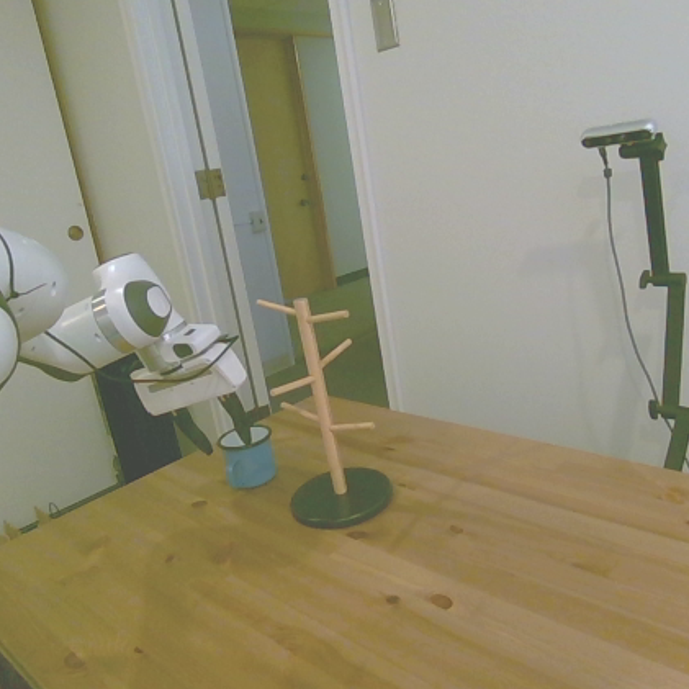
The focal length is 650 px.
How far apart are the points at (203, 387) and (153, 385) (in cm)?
10.0
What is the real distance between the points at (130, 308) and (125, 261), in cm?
11.3
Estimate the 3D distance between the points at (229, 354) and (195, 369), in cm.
5.9
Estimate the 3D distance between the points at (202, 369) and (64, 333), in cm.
20.1
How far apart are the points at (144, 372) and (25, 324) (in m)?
0.386
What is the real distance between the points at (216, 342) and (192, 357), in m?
0.044
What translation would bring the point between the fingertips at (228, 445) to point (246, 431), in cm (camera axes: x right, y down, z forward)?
3.7, -2.9, -2.5
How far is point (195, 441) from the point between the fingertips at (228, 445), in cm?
5.6
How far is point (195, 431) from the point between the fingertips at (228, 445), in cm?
6.0
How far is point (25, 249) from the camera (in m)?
0.650
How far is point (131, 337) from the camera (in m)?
0.883
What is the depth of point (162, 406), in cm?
105.7
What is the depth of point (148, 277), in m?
0.968
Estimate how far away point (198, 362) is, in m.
0.984
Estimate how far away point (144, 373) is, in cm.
103.9
